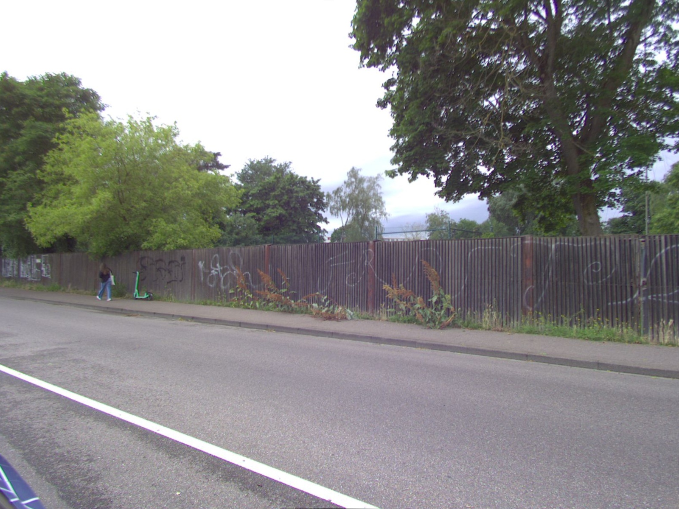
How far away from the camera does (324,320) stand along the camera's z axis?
1102 cm

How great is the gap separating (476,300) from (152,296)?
1279 cm

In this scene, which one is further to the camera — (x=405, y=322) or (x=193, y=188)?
(x=193, y=188)

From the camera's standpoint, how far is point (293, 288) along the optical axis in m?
13.2

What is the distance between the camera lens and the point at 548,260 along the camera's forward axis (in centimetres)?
907

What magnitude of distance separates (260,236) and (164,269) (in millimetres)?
48910

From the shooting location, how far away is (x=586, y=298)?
343 inches

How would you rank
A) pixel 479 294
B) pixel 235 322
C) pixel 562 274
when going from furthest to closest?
pixel 235 322
pixel 479 294
pixel 562 274

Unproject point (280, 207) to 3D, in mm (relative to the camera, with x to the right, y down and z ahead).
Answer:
(-9168, -7205, 65925)

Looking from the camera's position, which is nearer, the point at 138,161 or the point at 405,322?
the point at 405,322

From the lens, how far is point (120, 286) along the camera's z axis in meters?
18.4

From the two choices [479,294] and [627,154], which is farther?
[627,154]

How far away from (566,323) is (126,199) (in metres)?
17.6

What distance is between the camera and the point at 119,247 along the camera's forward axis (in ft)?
63.6

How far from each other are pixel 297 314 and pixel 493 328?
5543mm

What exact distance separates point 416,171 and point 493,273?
7411 mm

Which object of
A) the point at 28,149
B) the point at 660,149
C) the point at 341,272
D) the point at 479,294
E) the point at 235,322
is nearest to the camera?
the point at 479,294

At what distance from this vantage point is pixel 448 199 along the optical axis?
1931 centimetres

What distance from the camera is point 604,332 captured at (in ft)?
27.3

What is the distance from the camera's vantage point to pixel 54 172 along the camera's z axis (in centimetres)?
1960

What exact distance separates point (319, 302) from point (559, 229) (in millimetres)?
15339

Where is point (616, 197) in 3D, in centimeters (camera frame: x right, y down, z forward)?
(1156, -229, 1790)

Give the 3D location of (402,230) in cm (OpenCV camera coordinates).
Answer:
(240, -90, 1614)
